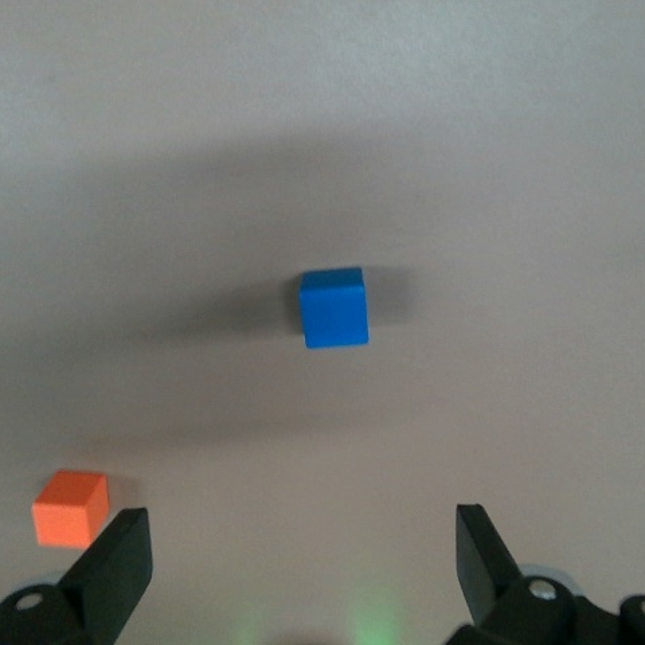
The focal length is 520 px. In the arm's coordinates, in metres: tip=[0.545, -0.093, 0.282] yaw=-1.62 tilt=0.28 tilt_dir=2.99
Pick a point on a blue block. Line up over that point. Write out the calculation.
Blue block: at (332, 298)
Where the gripper would land: (331, 261)
Offset right in the picture ≈ 0.002 m
Offset up in the picture ≈ -0.016 m
Picture right, in the arm's axes = (cos(yaw), sin(yaw)) = (cos(-1.62), sin(-1.62)) = (-0.049, -0.999)
Picture up, in the arm's axes = (-sin(yaw), cos(yaw)) = (0.999, -0.049)
Move = offset right * picture right + offset up * picture up = 0.002 * (-0.049, -0.999) + (-0.016) * (0.999, -0.049) = (-0.016, -0.001) m
Goal = tip + move = (0.545, -0.093) + (-0.016, -0.001) = (0.529, -0.094) m
Length of the move = sqrt((-0.016)^2 + (-0.001)^2) = 0.016 m
Lined up to begin with (within 0.02 m)? 0.016 < 0.02, so yes
